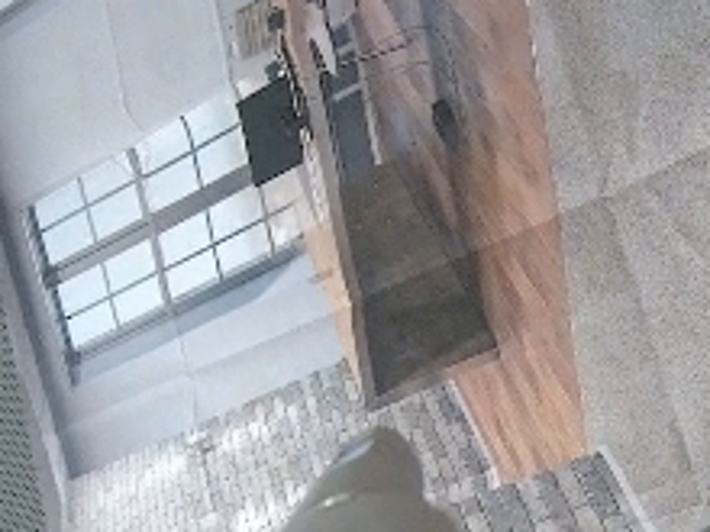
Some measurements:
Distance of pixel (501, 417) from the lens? about 53.0 centimetres
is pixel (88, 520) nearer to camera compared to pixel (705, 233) no
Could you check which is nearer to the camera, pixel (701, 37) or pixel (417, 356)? pixel (701, 37)
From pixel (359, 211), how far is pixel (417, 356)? about 12.5 centimetres
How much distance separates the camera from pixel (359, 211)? about 63.3 centimetres
